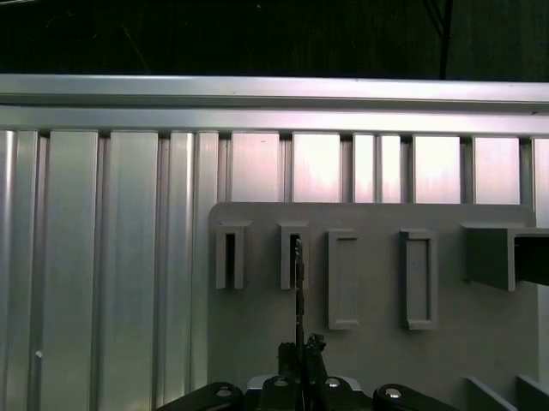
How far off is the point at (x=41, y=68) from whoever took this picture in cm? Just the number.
101.9
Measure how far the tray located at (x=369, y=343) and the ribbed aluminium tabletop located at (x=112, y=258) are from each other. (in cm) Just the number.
17.0
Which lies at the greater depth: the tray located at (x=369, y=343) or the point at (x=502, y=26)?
point at (x=502, y=26)
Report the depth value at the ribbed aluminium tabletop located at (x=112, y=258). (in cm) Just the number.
21.5
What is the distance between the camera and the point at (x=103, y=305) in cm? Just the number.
21.4
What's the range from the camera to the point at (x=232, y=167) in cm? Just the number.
21.9
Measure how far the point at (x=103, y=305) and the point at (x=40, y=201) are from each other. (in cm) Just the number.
7.8
